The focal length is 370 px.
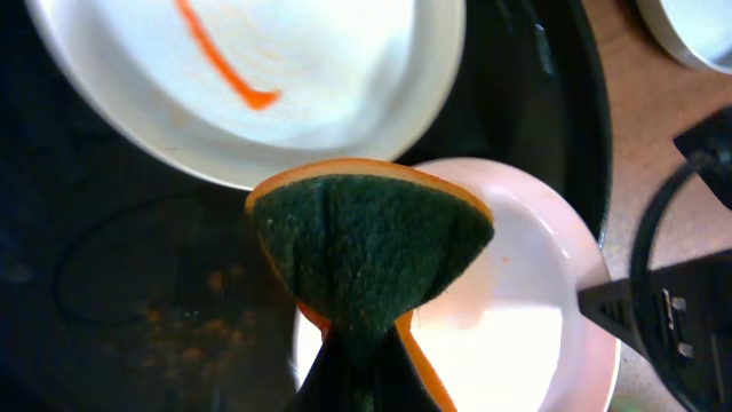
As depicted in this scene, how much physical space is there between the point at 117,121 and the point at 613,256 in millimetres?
319

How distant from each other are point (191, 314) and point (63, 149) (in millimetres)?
91

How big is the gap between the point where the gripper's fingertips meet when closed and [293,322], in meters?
0.107

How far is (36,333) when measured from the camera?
15.6cm

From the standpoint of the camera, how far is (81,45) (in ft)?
0.477

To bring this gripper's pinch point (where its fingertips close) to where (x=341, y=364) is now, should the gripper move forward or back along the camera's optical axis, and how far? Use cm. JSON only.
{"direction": "back", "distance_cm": 2.2}

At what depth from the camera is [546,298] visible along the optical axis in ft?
0.758

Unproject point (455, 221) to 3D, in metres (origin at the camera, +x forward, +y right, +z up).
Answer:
(0.084, 0.020, -0.003)

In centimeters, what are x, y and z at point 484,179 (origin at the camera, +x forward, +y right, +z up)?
(21.3, 6.7, 1.6)

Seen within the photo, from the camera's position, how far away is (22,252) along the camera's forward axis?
15.3 cm

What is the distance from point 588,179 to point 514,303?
99 mm

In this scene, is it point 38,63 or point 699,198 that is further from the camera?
point 699,198

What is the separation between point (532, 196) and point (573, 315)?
81mm

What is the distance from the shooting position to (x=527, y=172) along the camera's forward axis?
24.1 cm

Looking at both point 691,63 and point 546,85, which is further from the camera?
point 691,63

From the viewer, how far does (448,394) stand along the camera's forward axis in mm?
210

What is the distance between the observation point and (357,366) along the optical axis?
78 mm

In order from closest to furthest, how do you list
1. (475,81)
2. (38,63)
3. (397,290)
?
(397,290) → (38,63) → (475,81)

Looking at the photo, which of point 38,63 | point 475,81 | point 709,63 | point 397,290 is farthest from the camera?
point 709,63

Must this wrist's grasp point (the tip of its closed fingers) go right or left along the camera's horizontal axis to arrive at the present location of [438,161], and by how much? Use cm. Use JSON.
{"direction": "right", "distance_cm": 4.0}

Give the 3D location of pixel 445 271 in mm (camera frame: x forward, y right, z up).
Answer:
(84, 18, -15)

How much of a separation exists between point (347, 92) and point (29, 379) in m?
0.192

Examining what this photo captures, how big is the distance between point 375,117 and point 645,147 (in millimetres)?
225

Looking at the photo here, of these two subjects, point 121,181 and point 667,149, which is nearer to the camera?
point 121,181

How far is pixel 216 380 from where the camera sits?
0.181m

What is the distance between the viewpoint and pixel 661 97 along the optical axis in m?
0.287

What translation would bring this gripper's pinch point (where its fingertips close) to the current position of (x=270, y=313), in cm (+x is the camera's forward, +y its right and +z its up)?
(9.3, -4.8, -2.0)
